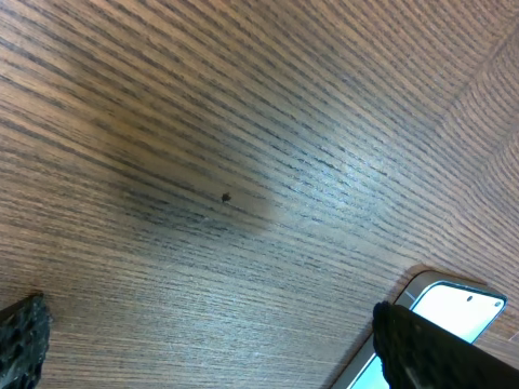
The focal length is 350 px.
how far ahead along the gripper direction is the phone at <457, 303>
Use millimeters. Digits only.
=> 53
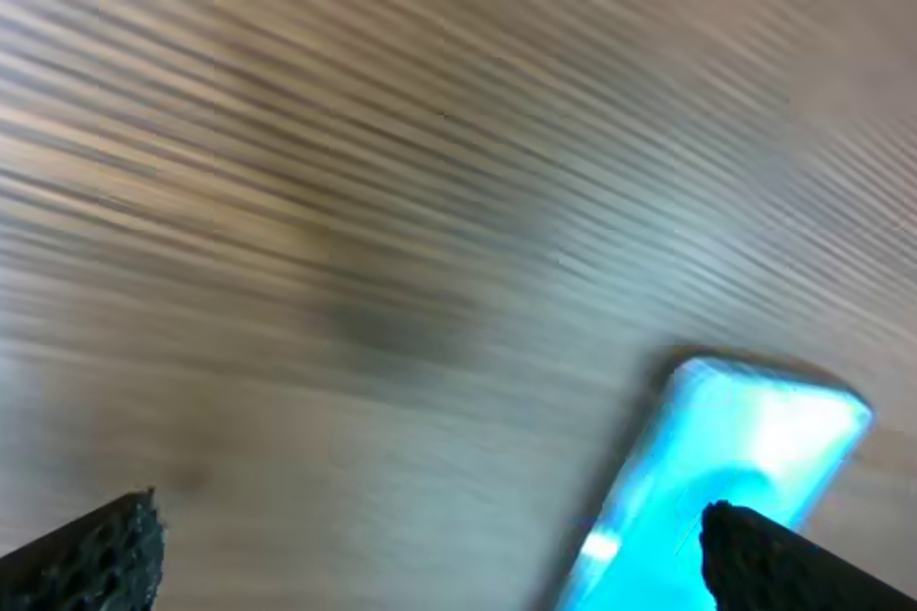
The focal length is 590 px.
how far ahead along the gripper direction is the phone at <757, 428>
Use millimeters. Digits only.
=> 48
